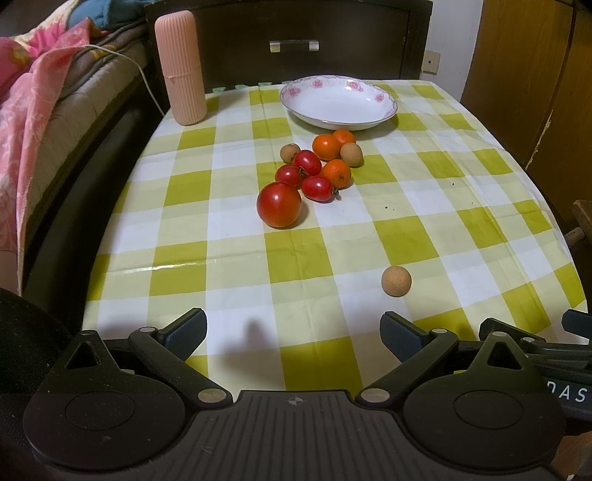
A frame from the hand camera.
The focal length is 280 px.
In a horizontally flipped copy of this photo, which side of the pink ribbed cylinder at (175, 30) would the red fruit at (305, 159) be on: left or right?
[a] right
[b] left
[b]

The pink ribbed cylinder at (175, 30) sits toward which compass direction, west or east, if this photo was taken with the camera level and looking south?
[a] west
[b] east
[b]

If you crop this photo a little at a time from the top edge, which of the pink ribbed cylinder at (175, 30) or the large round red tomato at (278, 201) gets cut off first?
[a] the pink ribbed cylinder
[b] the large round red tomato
[a]

